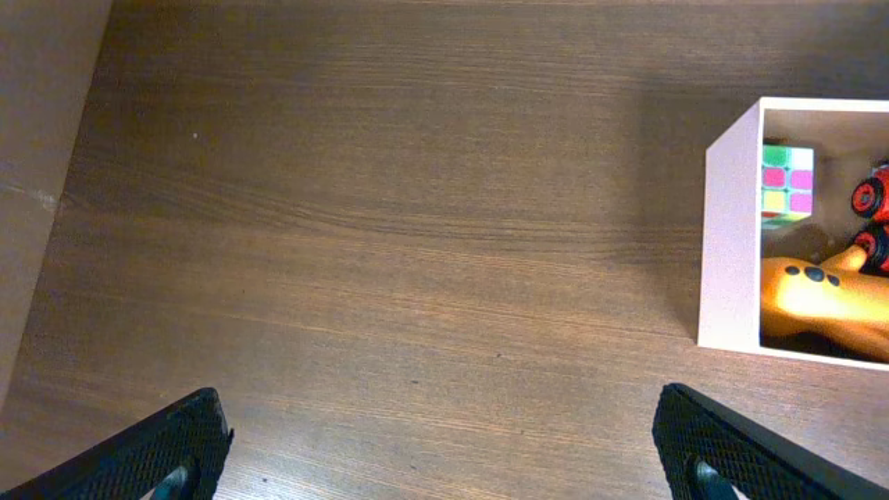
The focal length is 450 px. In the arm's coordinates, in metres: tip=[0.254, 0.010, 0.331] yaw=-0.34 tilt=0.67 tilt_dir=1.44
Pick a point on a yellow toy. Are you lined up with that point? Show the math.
Yellow toy: at (823, 299)
Going straight down, the gripper lands at: (502, 357)
Error right in the picture ~ 0.240 m
Error up in the picture ~ 0.045 m
Picture right, in the arm's axes = (cos(yaw), sin(yaw)) = (cos(-0.34), sin(-0.34)) = (0.943, -0.333)
Picture up, in the arm's axes = (-sin(yaw), cos(yaw)) = (0.333, 0.943)
Move = error right * picture right + error up * picture up = 0.240 * (0.943, -0.333) + 0.045 * (0.333, 0.943) = (0.241, -0.037) m
Goal = tip + move = (0.254, 0.010) + (0.241, -0.037) = (0.495, -0.027) m
Distance to move = sqrt(0.241**2 + (-0.037)**2) = 0.244 m
Lined up (within 0.02 m)? 0.244 >= 0.02, so no
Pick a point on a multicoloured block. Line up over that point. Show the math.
Multicoloured block: at (788, 161)
Going straight down, the gripper lands at: (502, 357)
Error right in the picture ~ 0.235 m
Error up in the picture ~ 0.157 m
Picture right, in the arm's axes = (cos(yaw), sin(yaw)) = (cos(-0.34), sin(-0.34)) = (0.943, -0.333)
Picture up, in the arm's axes = (-sin(yaw), cos(yaw)) = (0.333, 0.943)
Move = error right * picture right + error up * picture up = 0.235 * (0.943, -0.333) + 0.157 * (0.333, 0.943) = (0.274, 0.070) m
Goal = tip + move = (0.254, 0.010) + (0.274, 0.070) = (0.528, 0.080) m
Distance to move = sqrt(0.274**2 + 0.070**2) = 0.283 m
Already lined up (within 0.02 m)? 0.283 >= 0.02, so no
